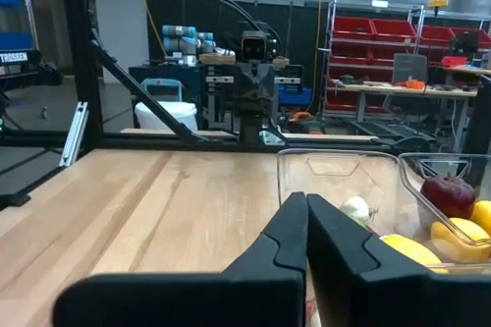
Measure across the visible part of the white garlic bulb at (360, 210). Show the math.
Physical size ≈ 3.8 cm
Endpoints: (346, 201), (370, 217)
Size in pixels = √((370 - 346)² + (217 - 201)²) = 29 px
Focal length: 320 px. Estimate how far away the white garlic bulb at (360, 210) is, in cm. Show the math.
Distance = focal length · physical size / size in pixels = 320 · 3.8 / 29 = 41.9 cm
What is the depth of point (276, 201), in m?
0.531
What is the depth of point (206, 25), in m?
4.102
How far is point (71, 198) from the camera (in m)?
0.499
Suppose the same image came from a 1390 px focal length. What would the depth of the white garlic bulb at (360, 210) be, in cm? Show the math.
Distance = focal length · physical size / size in pixels = 1390 · 3.8 / 29 = 182.1 cm
